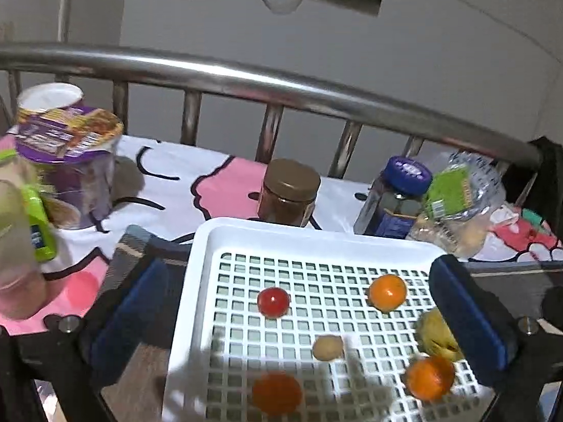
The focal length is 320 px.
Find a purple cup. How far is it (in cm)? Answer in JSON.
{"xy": [72, 162], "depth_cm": 24.9}
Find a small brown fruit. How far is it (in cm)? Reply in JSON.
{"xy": [328, 347], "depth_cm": 23.5}
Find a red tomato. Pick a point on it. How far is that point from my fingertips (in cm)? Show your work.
Where the fingertips would meet: at (296, 247), depth ≈ 13.1 cm
Red tomato: at (273, 302), depth ≈ 26.0 cm
Ahead = object depth - fingertip depth = 26.0 - 13.1 = 12.9 cm
Right of the fingertips ≈ -2.1 cm
Down from the fingertips ≈ 8.7 cm
Straight-line distance = sqrt(ahead^2 + right^2 + down^2) = sqrt(12.9^2 + (-2.1)^2 + 8.7^2) = 15.7 cm
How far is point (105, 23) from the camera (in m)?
1.164
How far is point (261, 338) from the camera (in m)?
0.248
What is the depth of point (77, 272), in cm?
24.5
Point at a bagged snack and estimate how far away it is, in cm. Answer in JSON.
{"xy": [461, 208], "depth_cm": 40.9}
